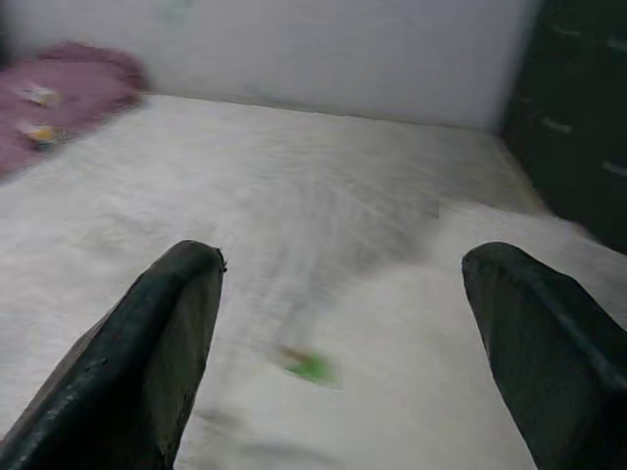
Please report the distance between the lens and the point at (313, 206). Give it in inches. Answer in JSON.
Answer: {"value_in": 33.2}
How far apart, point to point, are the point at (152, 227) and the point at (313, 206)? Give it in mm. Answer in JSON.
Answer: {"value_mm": 320}
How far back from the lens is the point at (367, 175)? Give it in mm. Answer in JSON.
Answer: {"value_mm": 967}
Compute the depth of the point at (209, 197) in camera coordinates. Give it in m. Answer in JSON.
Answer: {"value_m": 0.849}
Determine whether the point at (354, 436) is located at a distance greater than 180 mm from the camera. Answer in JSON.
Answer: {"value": true}
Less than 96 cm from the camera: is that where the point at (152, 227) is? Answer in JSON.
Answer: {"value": true}
